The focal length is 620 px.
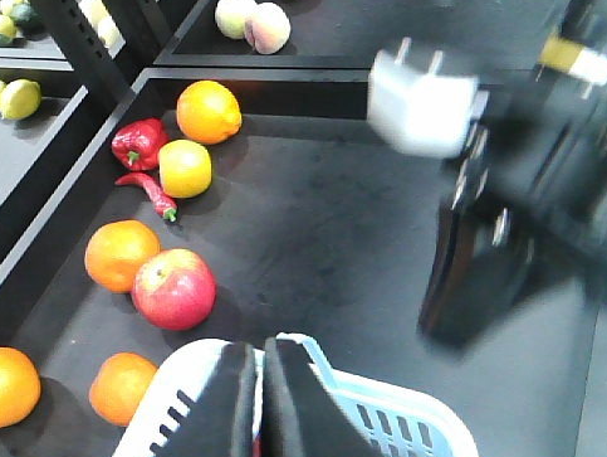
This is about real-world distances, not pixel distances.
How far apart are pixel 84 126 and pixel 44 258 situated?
27.8 cm

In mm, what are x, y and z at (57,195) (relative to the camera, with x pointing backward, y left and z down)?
(-872, 357, -47)

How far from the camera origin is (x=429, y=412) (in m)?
0.47

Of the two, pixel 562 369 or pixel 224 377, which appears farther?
pixel 562 369

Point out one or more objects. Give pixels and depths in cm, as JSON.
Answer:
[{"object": "basket", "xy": [422, 437], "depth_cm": 49.9}]

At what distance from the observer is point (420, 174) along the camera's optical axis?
80.0 centimetres

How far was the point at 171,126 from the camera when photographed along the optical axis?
1.01 meters

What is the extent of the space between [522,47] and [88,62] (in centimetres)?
63.6

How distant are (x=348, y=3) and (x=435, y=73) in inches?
35.19

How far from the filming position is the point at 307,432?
8.2 centimetres

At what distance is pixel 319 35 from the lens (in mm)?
1054

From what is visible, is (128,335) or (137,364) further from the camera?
(128,335)

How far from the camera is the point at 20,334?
82.2 cm

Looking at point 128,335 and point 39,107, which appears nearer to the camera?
point 128,335

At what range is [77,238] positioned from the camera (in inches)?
35.50

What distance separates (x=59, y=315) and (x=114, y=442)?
0.726 feet

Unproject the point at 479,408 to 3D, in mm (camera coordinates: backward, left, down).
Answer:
(-600, -166, 171)

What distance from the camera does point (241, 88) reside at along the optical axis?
3.070 feet
